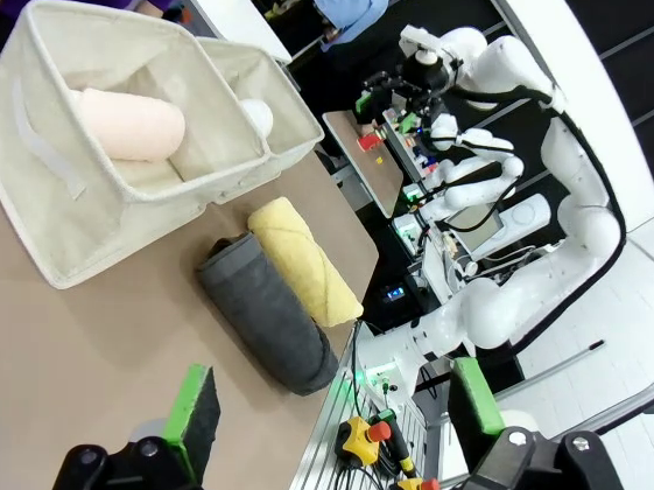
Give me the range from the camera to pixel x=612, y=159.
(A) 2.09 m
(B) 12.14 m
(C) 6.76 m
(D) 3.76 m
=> D
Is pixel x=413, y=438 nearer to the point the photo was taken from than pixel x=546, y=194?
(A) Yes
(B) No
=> A
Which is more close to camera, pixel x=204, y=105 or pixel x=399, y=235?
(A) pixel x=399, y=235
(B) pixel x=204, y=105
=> B
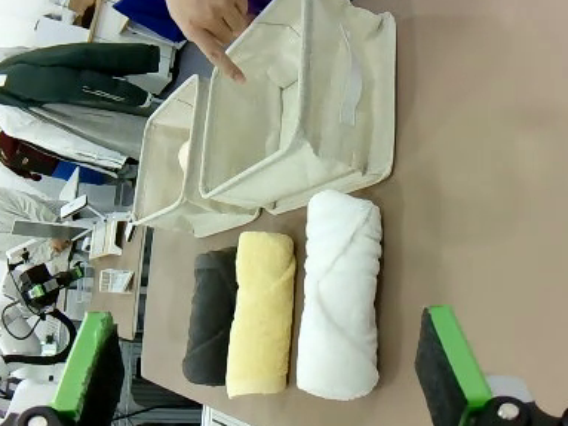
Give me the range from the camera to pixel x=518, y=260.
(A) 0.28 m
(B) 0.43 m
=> B
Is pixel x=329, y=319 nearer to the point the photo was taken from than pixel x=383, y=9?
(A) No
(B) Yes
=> B
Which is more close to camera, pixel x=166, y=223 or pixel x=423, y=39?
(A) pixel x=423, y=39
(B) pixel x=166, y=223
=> A
